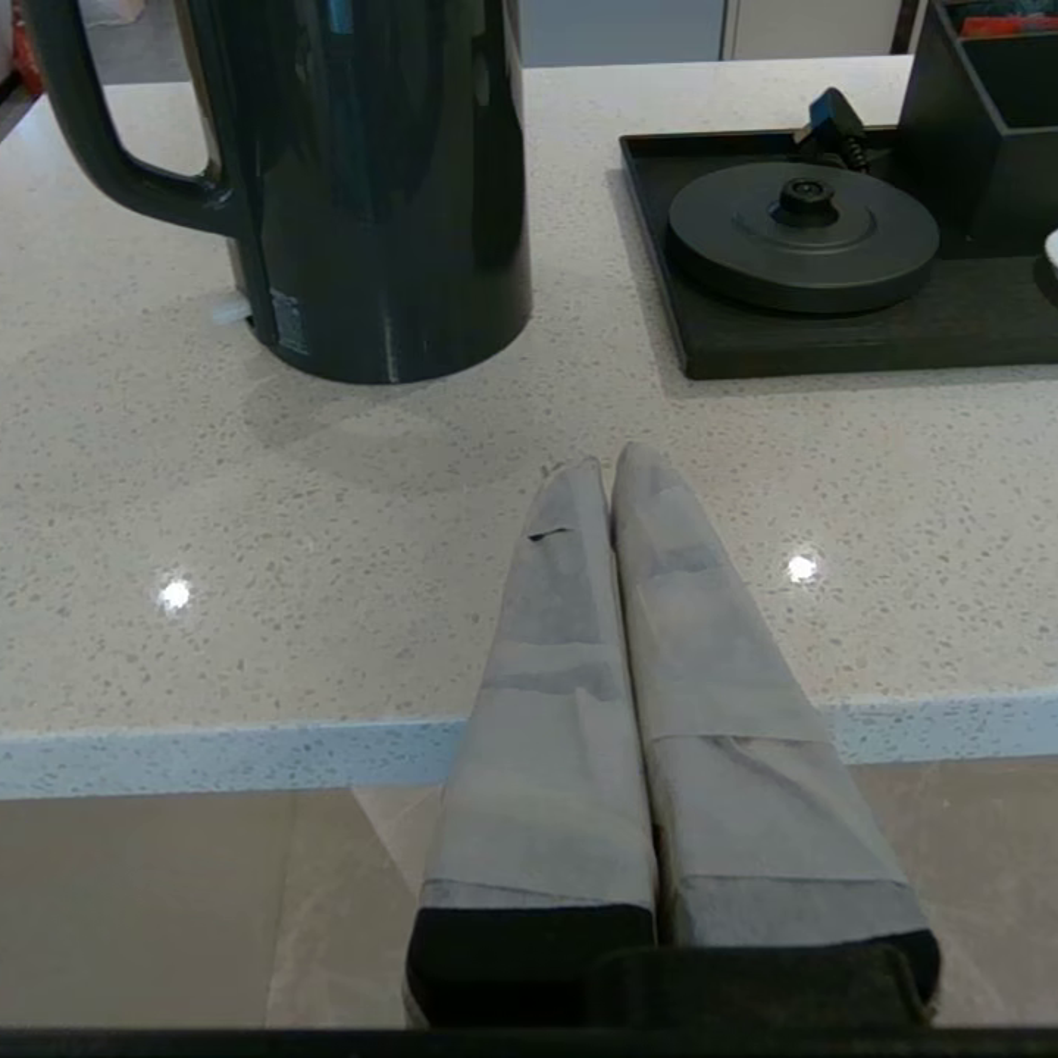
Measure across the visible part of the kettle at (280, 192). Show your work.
Physical size ≈ 17.0 cm
Edge pixels: (102, 192), (526, 192)
Size in the image = 526 − 102 = 424 px
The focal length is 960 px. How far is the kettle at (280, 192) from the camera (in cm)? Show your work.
Depth = focal length × physical size / size in the image = 960 × 17.0 / 424 = 38.5 cm
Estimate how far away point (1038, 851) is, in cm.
116.5
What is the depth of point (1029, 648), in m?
0.327
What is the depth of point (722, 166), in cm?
58.4
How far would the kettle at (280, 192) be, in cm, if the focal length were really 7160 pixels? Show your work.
Depth = focal length × physical size / size in the image = 7160 × 17.0 / 424 = 287.1 cm
